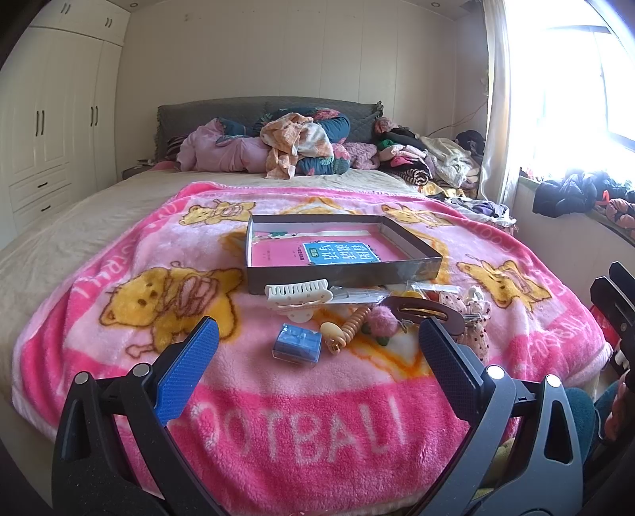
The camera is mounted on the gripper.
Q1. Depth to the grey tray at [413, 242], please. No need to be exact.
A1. Somewhere near 449 millimetres.

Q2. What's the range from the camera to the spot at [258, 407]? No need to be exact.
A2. That's 175 millimetres.

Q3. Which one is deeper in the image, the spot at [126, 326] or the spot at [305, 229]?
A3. The spot at [305, 229] is farther.

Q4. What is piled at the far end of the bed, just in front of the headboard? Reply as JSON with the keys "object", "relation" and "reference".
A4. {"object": "pile of clothes and fabric", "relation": "in front of", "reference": "headboard"}

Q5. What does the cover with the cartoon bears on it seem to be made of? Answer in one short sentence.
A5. It seems to be made of soft, fleecy fabric.

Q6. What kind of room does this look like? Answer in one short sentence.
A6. It looks like a bedroom.

